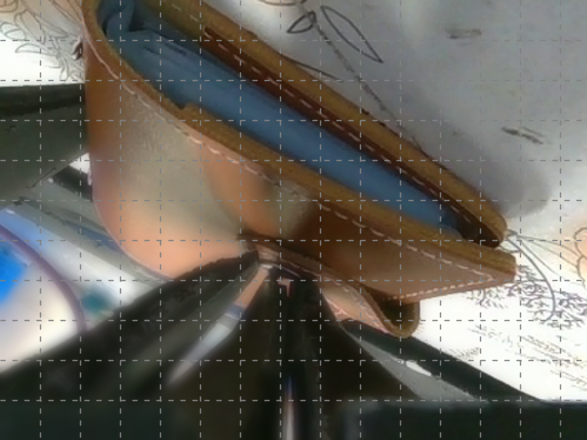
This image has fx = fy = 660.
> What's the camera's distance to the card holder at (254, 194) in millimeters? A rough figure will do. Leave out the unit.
106
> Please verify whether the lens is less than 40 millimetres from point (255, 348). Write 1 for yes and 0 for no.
0
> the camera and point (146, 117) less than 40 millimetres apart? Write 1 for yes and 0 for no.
0
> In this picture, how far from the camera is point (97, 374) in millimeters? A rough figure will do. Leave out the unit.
101
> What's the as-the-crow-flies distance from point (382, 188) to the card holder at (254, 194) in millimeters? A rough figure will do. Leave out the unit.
21
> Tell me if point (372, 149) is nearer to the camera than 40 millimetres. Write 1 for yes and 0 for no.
0
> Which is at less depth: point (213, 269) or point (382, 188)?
point (382, 188)
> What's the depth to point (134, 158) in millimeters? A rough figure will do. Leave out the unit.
118
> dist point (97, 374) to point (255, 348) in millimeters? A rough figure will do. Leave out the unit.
25
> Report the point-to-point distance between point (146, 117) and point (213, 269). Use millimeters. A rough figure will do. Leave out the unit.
36
